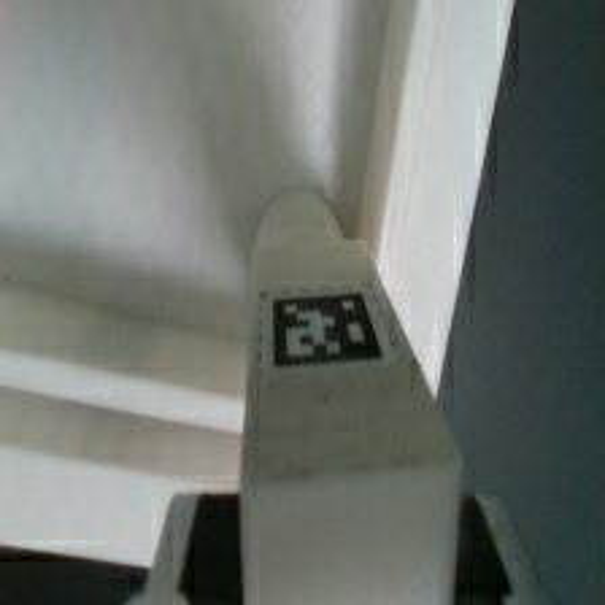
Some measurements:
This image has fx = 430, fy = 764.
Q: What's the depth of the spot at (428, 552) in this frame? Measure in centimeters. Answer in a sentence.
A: The depth of the spot at (428, 552) is 6.3 cm.
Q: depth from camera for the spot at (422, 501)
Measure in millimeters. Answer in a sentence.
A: From the viewpoint of this photo, the spot at (422, 501) is 62 mm away.
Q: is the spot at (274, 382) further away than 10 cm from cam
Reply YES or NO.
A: NO
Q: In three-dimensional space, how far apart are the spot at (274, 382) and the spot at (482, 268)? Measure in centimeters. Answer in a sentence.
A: The spot at (274, 382) and the spot at (482, 268) are 12.1 cm apart.
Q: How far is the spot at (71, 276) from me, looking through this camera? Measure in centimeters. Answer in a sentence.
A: In this image, the depth of the spot at (71, 276) is roughly 14.6 cm.
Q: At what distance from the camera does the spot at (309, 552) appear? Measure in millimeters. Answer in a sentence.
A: The camera sees the spot at (309, 552) at a depth of 61 mm.
